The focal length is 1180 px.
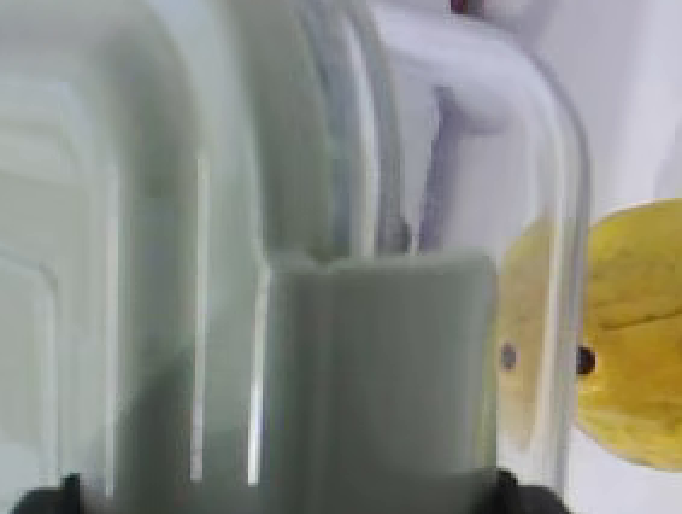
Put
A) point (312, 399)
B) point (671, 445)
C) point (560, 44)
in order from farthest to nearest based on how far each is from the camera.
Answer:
point (560, 44) > point (671, 445) > point (312, 399)

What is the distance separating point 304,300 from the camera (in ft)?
0.314

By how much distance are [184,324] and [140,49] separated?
0.98 inches

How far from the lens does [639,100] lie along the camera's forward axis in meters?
0.368

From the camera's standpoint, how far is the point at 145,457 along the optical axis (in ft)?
0.337

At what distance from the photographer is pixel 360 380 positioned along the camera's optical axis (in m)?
0.097

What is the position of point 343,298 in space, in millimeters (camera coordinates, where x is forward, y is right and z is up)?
(96, 0, -3)

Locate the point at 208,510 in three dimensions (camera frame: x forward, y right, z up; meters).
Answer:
(0.100, -0.011, -0.022)

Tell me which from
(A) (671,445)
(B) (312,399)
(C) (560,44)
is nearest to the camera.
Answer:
(B) (312,399)

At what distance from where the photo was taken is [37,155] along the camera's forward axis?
0.383 feet

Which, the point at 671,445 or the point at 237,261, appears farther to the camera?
the point at 671,445

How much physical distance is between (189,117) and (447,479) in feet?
0.126

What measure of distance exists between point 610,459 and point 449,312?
28.0 cm

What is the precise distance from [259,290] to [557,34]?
0.323 metres

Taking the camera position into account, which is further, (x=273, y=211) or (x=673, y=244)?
(x=673, y=244)

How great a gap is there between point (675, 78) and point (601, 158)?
0.035 metres

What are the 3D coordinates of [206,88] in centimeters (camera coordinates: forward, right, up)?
(10.1, -1.2, 1.4)

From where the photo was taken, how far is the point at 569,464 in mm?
377

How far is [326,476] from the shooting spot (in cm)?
9.7

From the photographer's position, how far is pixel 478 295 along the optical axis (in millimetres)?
104

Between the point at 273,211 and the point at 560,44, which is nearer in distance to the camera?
the point at 273,211

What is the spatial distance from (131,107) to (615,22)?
0.301 meters

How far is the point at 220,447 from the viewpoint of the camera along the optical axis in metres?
0.099
